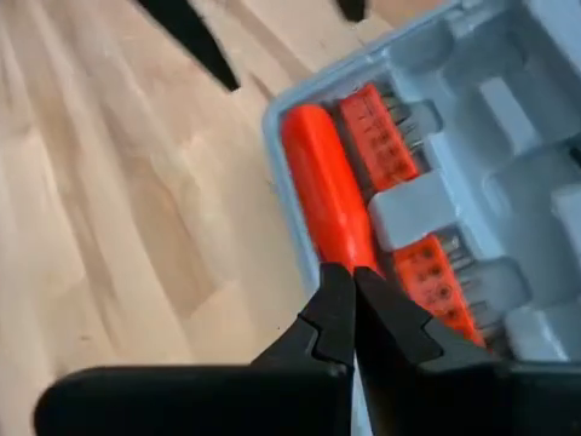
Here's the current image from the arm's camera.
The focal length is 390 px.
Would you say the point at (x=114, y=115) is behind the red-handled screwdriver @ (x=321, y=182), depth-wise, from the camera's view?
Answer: yep
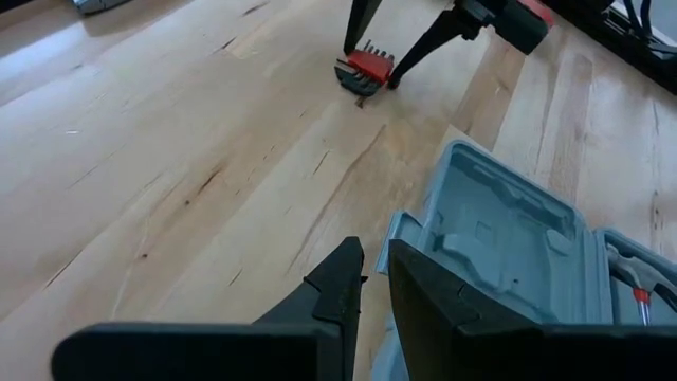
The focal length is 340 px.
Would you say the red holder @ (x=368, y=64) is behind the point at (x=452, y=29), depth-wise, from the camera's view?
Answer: yep
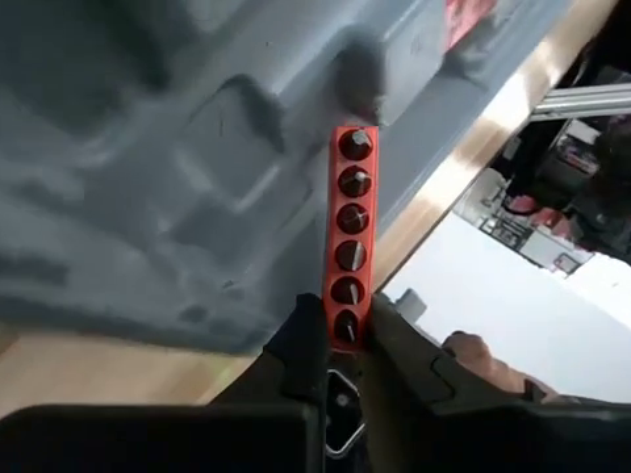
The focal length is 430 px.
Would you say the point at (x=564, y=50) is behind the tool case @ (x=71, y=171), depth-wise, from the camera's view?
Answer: yep
